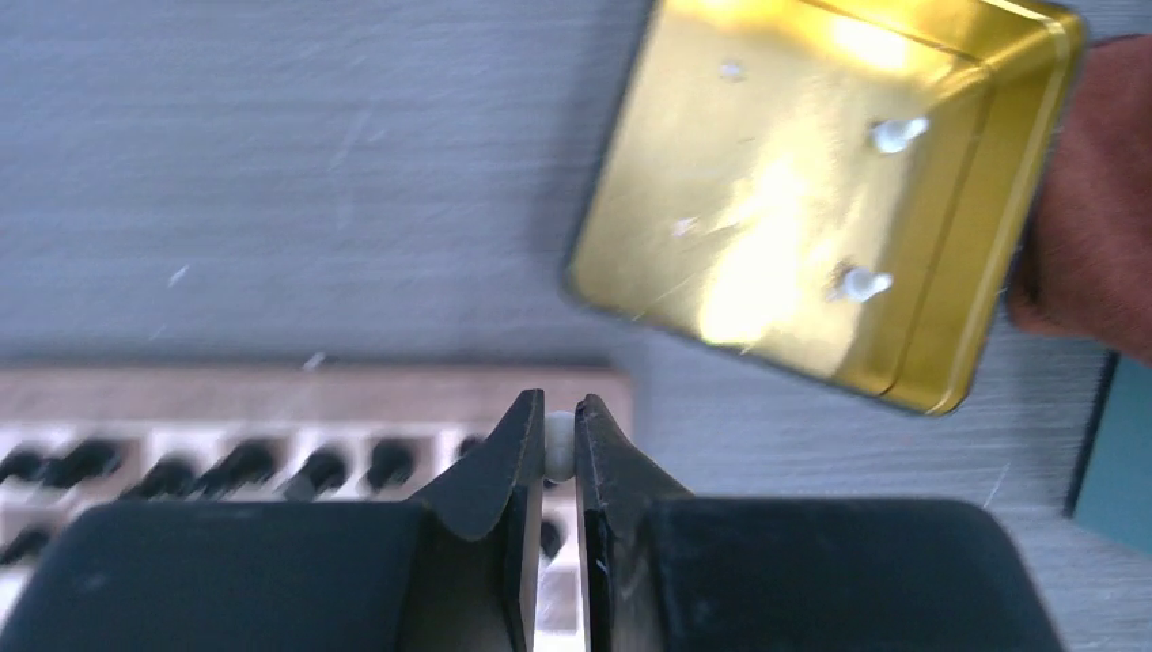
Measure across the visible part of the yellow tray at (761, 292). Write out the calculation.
Real size ≈ 17.7 cm
Edge pixels: (625, 89), (1025, 221)
Apparent size = √((1025 − 625)² + (221 − 89)²) = 421 px
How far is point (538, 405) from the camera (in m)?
0.13
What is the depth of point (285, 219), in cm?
27.1
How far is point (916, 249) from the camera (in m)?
0.28
